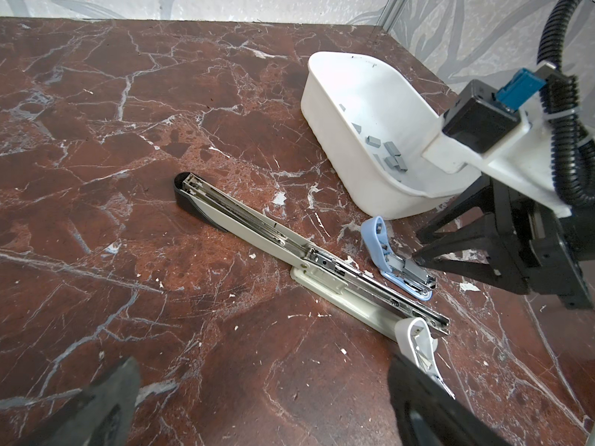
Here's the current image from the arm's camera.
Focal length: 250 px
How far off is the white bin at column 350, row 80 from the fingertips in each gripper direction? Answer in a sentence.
The gripper-frame move from the fingertips to the white bin at column 350, row 80 is 145 mm right, 98 mm up and 392 mm forward.
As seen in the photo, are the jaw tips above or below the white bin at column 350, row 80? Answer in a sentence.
In the photo, the jaw tips are below the white bin at column 350, row 80.
